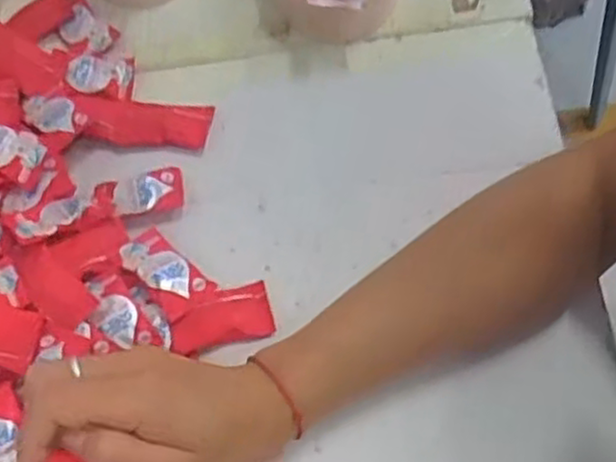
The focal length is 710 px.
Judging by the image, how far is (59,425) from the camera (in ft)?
1.019

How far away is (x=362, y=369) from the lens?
0.362 meters

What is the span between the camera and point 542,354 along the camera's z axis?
377mm

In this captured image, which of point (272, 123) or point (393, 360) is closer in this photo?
point (393, 360)

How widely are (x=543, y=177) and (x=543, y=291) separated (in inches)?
2.36

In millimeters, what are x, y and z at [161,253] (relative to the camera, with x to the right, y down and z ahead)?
(-88, 14, 442)

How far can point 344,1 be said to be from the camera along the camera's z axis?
0.464 meters

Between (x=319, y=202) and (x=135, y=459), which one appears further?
(x=319, y=202)

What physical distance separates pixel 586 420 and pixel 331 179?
0.214 m

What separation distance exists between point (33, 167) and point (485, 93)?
294 mm

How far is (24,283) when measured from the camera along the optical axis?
41.4 cm

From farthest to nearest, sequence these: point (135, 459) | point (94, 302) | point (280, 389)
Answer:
point (94, 302), point (280, 389), point (135, 459)

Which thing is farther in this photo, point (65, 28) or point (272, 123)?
point (65, 28)

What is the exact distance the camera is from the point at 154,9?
54.7 cm

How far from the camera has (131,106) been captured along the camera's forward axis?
501 mm

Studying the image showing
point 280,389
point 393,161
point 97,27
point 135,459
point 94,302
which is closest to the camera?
point 135,459

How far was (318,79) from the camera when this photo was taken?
0.501m

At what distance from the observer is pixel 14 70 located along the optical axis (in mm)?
515

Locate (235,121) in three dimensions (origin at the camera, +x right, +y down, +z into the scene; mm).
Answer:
(-47, -73, 485)

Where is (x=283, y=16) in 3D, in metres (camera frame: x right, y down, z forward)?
(-0.017, -0.153, 0.518)

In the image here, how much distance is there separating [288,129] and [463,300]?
0.181 meters

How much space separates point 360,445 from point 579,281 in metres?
0.147

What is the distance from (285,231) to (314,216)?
21 millimetres
